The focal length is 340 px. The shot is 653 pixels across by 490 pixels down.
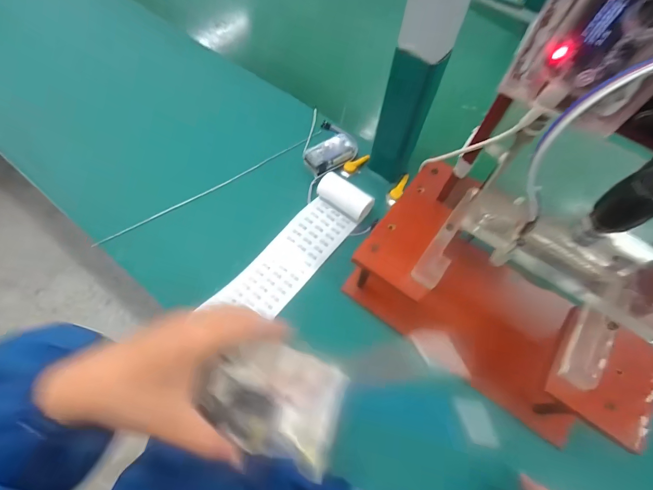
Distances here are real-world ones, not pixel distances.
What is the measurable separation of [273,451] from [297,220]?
0.820 ft

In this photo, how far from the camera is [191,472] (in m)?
0.441

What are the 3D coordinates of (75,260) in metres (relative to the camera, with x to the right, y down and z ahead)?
(-0.883, 0.056, 1.179)

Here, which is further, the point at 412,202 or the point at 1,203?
the point at 1,203

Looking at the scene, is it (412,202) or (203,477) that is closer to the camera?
(412,202)

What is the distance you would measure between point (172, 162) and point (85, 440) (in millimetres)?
799

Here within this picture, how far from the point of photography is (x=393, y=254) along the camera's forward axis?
1.019ft

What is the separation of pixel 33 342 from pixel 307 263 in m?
0.251

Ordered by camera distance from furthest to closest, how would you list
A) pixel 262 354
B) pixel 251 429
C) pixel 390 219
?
pixel 390 219, pixel 262 354, pixel 251 429

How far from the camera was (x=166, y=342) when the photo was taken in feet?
0.836

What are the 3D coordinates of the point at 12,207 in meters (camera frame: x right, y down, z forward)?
(-1.186, -0.142, 1.265)

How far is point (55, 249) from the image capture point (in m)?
1.183

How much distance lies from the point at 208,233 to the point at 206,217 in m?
0.025

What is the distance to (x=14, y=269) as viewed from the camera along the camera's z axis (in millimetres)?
1146

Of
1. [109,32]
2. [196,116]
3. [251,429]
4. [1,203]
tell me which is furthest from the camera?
[1,203]

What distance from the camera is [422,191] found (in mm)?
341

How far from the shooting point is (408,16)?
308 millimetres

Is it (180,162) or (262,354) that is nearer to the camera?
(262,354)

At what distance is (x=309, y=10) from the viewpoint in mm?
1022

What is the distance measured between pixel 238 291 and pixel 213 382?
5.36 inches

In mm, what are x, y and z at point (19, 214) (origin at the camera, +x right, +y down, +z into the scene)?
(-1144, -113, 1249)

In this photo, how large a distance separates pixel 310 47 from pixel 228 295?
3.221ft

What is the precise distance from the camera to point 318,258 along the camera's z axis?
40.2 cm
